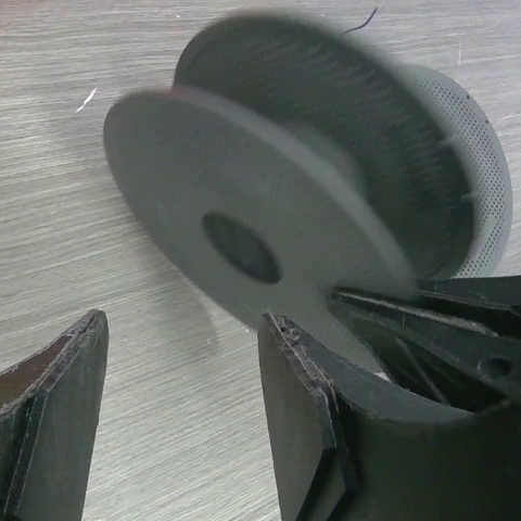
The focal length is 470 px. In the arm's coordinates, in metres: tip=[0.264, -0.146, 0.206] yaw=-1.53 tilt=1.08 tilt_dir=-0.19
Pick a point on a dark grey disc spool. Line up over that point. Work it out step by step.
Dark grey disc spool: pixel (286, 165)
Going straight down, the gripper lands at: (82, 329)
Error right in the image ≈ 0.047 m
Error up in the image ≈ 0.062 m
Image right, in the arm's axes = (cos(yaw), sin(yaw)) = (cos(-1.53), sin(-1.53)) = (0.041, -0.999)
Image up, in the arm's axes = (-sin(yaw), cos(yaw)) = (0.999, 0.041)
Move = error right × image right + error up × image up = 0.047 × (0.041, -0.999) + 0.062 × (0.999, 0.041) = (0.064, -0.044) m
New position = tip + move = (0.264, -0.146) + (0.064, -0.044) = (0.328, -0.190) m
Length of the move = √(0.064² + (-0.044)²) = 0.078 m
Already lined up (within 0.02 m)? 0.078 ≥ 0.02, so no
